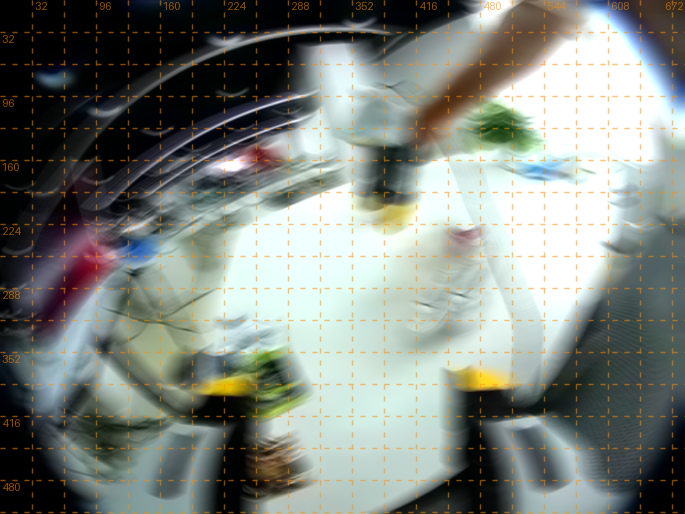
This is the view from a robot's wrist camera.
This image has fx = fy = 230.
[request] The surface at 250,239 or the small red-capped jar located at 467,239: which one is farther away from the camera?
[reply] That would be the surface at 250,239.
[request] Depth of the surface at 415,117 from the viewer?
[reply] 0.257 meters, roughly.
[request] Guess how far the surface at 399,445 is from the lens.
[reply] 0.137 meters or so.
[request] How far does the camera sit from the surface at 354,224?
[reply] 0.548 meters.
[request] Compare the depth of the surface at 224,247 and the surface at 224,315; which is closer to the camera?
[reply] Looks like the surface at 224,315.
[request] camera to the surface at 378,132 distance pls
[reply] Roughly 0.233 meters.
